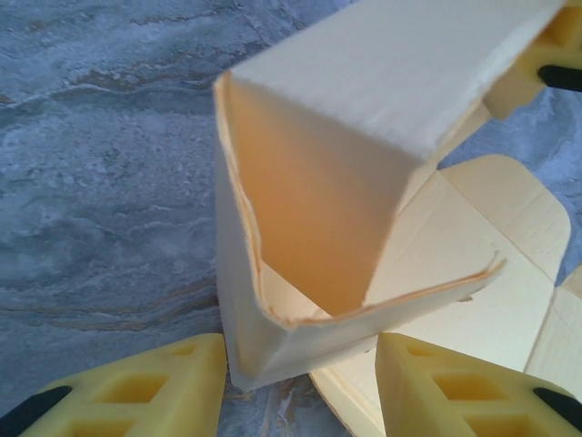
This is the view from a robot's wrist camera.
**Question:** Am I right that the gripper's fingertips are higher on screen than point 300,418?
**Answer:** Yes.

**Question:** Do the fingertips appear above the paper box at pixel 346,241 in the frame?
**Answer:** No.

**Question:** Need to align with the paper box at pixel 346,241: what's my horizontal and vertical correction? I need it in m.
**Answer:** Right by 0.008 meters, up by 0.039 meters.

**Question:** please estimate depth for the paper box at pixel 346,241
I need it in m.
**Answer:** 0.066 meters.

